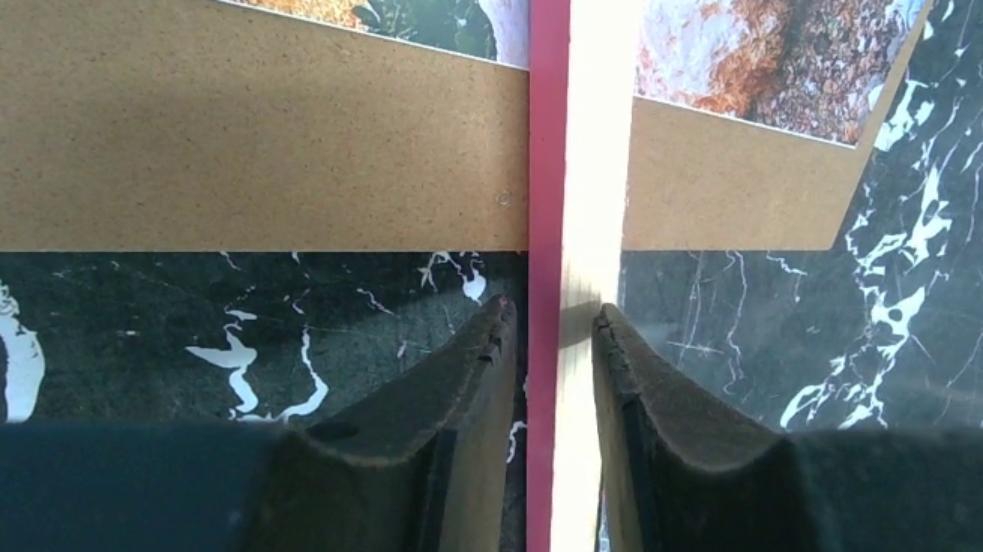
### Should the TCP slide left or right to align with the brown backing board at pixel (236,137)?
left

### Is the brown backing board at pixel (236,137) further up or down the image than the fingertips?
up

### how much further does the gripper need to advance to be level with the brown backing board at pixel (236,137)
0.4 in

